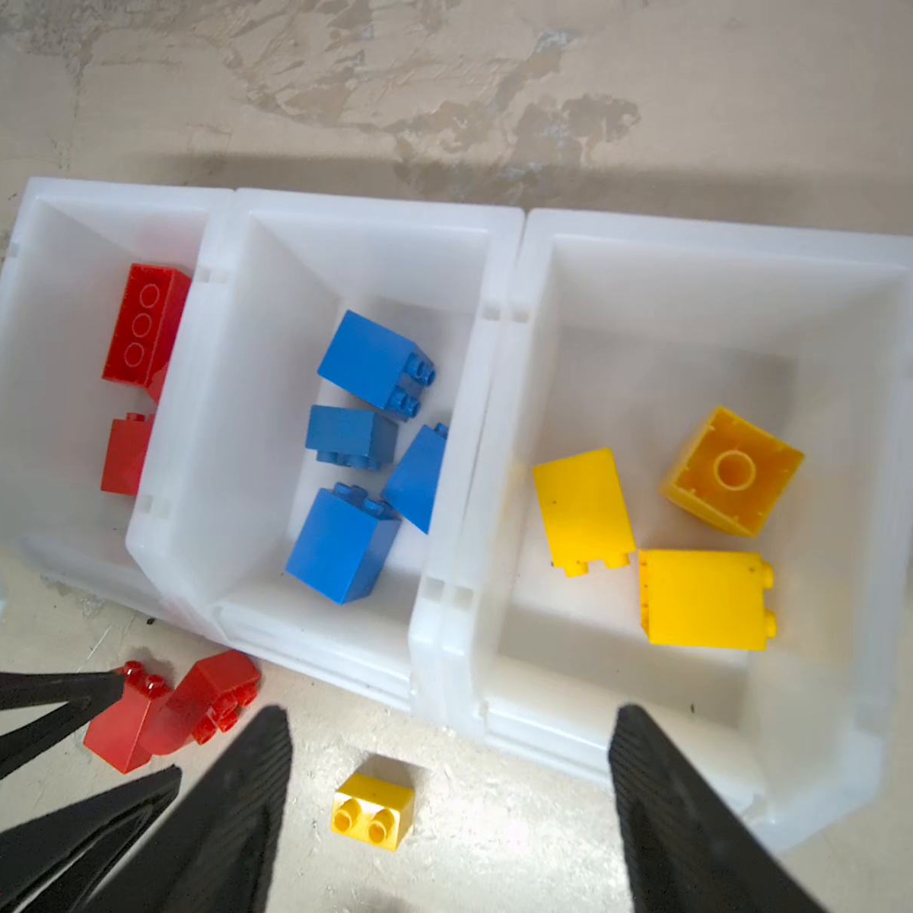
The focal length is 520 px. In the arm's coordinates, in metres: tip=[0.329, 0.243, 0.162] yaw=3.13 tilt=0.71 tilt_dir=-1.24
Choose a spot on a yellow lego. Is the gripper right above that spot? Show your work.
Yellow lego: pixel (578, 486)
Spot straight below the gripper: (536, 633)
Error right in the picture ≈ 0.022 m
Error up in the picture ≈ 0.057 m
Picture right, in the arm's axes = (cos(yaw), sin(yaw)) = (cos(3.13), sin(3.13)) = (-1.000, 0.012)
Picture up, in the arm's axes = (-sin(yaw), cos(yaw)) = (-0.012, -1.000)
Move = error right × picture right + error up × picture up = 0.022 × (-1.000, 0.012) + 0.057 × (-0.012, -1.000) = (-0.023, -0.057) m
Target = tip + move = (0.329, 0.243) + (-0.023, -0.057) = (0.306, 0.186) m
Distance to move = √((-0.023)² + (-0.057)²) = 0.061 m
Lined up (within 0.02 m)? 0.061 ≥ 0.02, so no
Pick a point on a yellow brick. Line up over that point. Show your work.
Yellow brick: pixel (726, 483)
Spot straight below the gripper: (536, 633)
Error right in the picture ≈ 0.074 m
Error up in the picture ≈ 0.055 m
Picture right, in the arm's axes = (cos(yaw), sin(yaw)) = (cos(3.13), sin(3.13)) = (-1.000, 0.012)
Picture up, in the arm's axes = (-sin(yaw), cos(yaw)) = (-0.012, -1.000)
Move = error right × picture right + error up × picture up = 0.074 × (-1.000, 0.012) + 0.055 × (-0.012, -1.000) = (-0.075, -0.054) m
Target = tip + move = (0.329, 0.243) + (-0.075, -0.054) = (0.254, 0.189) m
Distance to move = √((-0.075)² + (-0.054)²) = 0.092 m
Lined up before moving (within 0.02 m)? 0.092 ≥ 0.02, so no
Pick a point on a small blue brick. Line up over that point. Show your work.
Small blue brick: pixel (376, 363)
Spot straight below the gripper: (536, 633)
Error right in the picture ≈ -0.063 m
Error up in the picture ≈ 0.112 m
Picture right, in the arm's axes = (cos(yaw), sin(yaw)) = (cos(3.13), sin(3.13)) = (-1.000, 0.012)
Picture up, in the arm's axes = (-sin(yaw), cos(yaw)) = (-0.012, -1.000)
Move = error right × picture right + error up × picture up = -0.063 × (-1.000, 0.012) + 0.112 × (-0.012, -1.000) = (0.062, -0.113) m
Target = tip + move = (0.329, 0.243) + (0.062, -0.113) = (0.391, 0.130) m
Distance to move = √(0.062² + (-0.113)²) = 0.129 m
Lined up before moving (within 0.02 m)? 0.129 ≥ 0.02, so no
